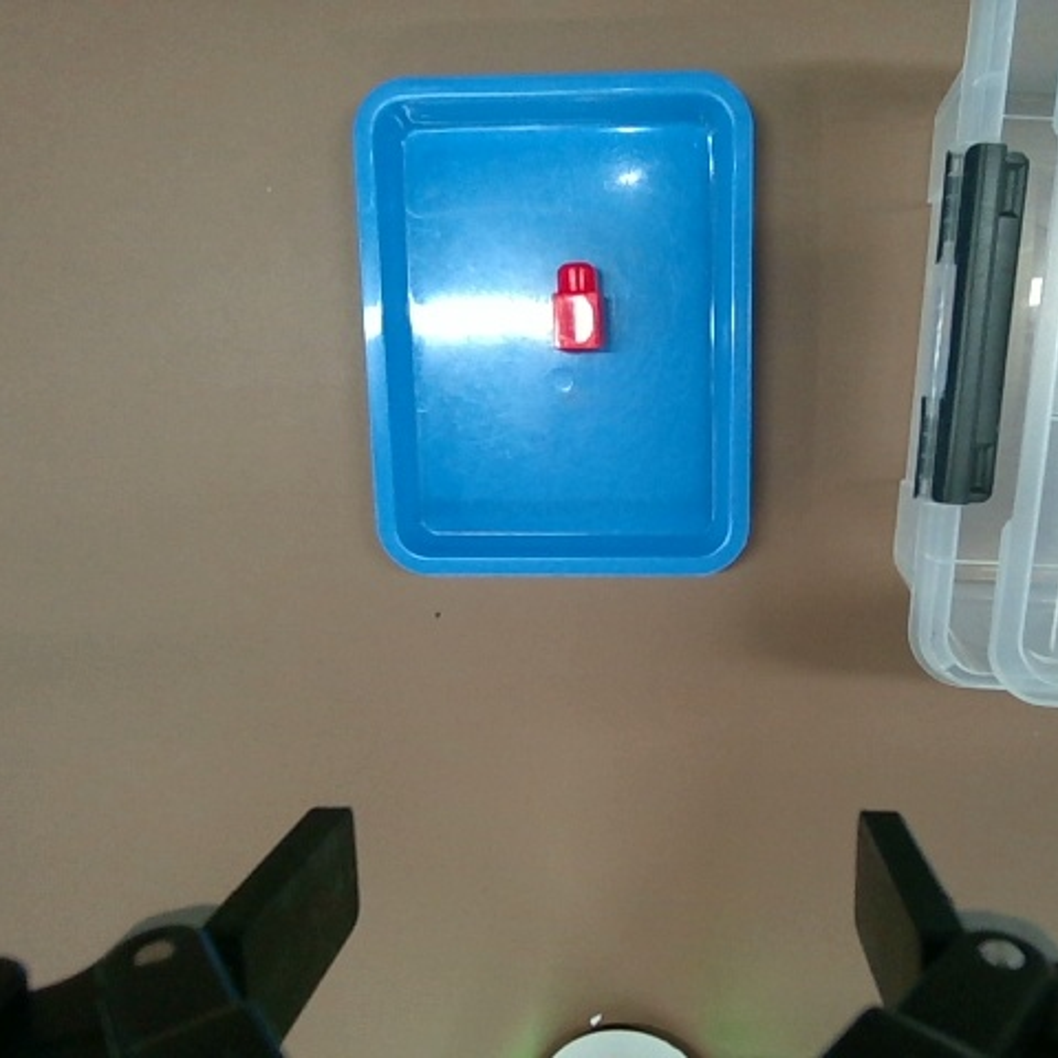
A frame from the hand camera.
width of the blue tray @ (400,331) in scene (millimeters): 260
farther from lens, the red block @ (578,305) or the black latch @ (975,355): red block
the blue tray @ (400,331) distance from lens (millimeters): 596
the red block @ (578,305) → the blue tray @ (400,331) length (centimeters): 13.0
